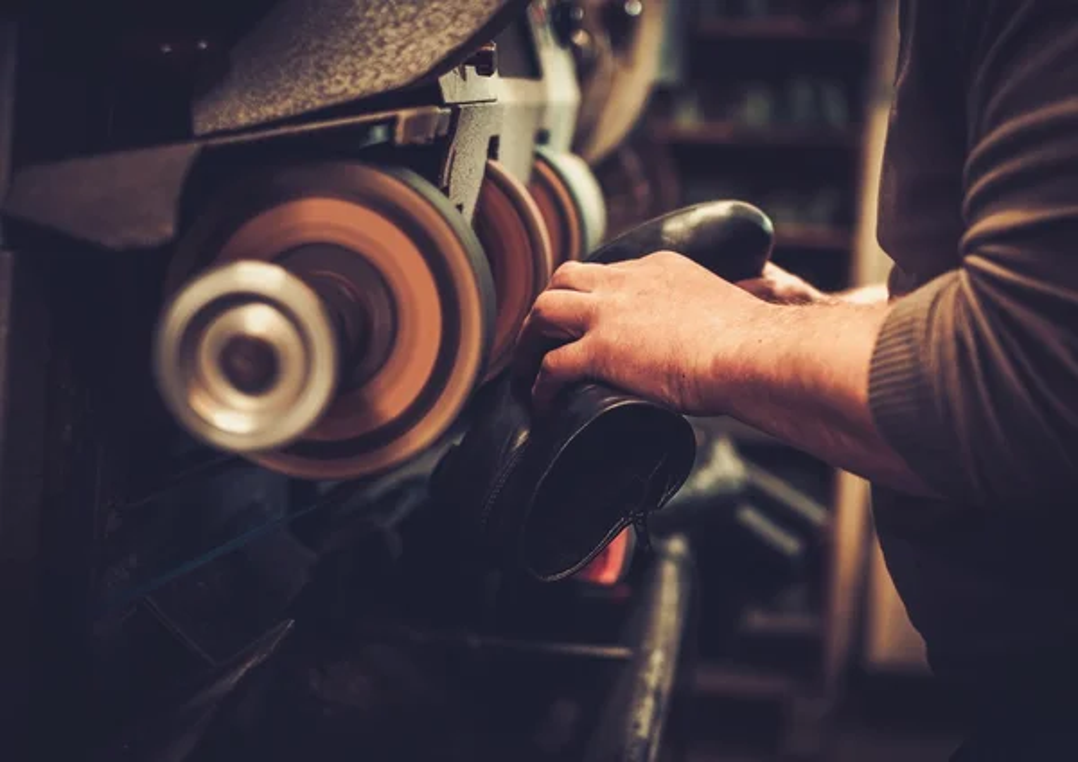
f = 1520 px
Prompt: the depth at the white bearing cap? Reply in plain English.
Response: 752 millimetres.

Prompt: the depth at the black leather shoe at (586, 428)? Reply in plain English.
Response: 883 millimetres.

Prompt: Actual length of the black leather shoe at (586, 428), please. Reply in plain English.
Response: Maybe 267 millimetres.

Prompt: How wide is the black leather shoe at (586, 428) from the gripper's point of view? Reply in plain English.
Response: Approximately 125 millimetres.

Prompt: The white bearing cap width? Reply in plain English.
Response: Somewhere near 93 millimetres.

